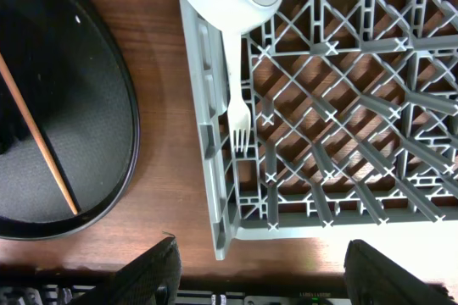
the stick lateral offset from jaws - left by 29.1 cm
forward reach from fingertips to the white fork - 21.3 cm
fingertip-to-white fork lateral offset - left by 2.8 cm
forward gap from the jaw tips along the approach axis to the stick - 24.7 cm
